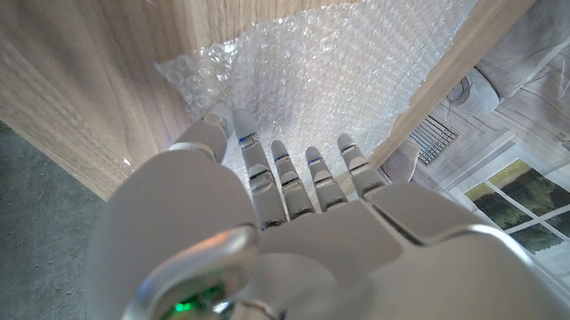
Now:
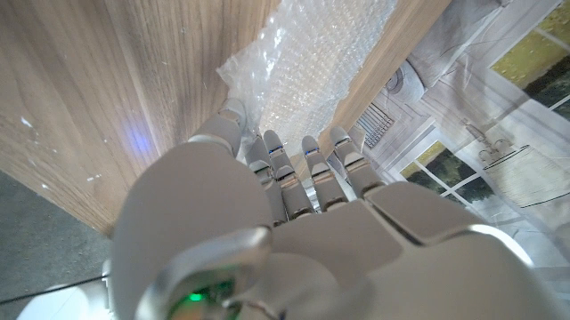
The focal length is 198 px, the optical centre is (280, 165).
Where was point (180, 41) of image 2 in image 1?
[256, 80]
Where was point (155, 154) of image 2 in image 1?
hidden
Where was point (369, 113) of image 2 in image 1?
[425, 126]
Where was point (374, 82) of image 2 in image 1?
[435, 94]
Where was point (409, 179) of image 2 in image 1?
[477, 202]
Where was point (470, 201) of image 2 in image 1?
[568, 235]
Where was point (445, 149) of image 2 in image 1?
[531, 170]
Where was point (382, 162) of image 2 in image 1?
[441, 180]
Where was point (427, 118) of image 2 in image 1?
[504, 133]
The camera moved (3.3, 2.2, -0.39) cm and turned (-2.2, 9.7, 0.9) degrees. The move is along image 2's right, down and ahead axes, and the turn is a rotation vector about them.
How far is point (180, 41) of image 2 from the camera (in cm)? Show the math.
In image 1: (256, 80)
Lens distortion: small, but non-square pixels can throw off triangulation
Depth ≈ 16.4 cm
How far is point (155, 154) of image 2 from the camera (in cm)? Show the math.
In image 1: hidden, so can't triangulate
Depth ≈ 24.0 cm
